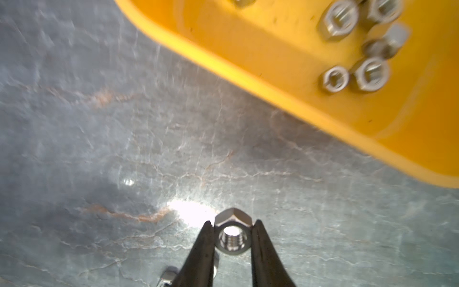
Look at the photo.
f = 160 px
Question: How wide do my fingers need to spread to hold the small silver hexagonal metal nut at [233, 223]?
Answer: 2cm.

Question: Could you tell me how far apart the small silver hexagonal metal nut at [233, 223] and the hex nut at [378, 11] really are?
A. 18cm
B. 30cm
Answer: A. 18cm

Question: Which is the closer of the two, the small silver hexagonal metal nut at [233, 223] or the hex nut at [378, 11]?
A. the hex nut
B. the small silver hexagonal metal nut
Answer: B. the small silver hexagonal metal nut

